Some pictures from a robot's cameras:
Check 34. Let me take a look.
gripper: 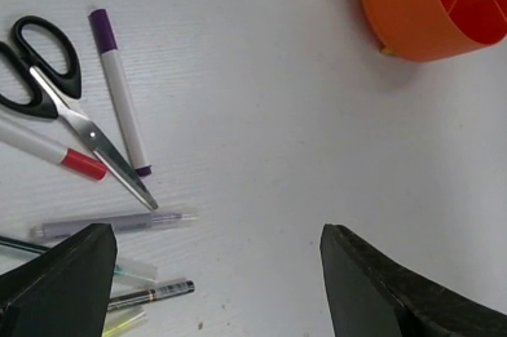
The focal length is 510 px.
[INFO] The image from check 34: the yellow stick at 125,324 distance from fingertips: 23.5cm
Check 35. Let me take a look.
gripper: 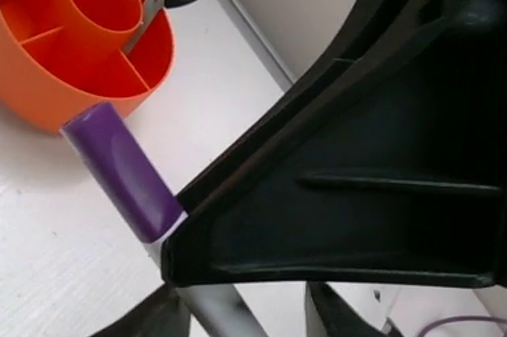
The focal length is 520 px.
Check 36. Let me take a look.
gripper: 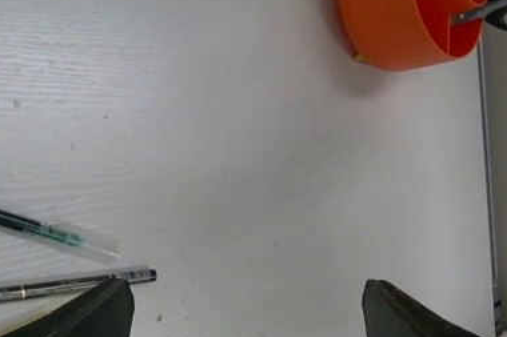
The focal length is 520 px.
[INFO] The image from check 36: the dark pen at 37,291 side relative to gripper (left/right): Left
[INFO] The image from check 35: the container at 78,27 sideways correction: 13.3cm left
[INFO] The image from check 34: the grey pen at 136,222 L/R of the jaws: Left
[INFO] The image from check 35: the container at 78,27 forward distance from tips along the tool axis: 28.0cm
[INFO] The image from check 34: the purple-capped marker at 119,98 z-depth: 36.1cm
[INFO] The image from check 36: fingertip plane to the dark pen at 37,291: 9.2cm
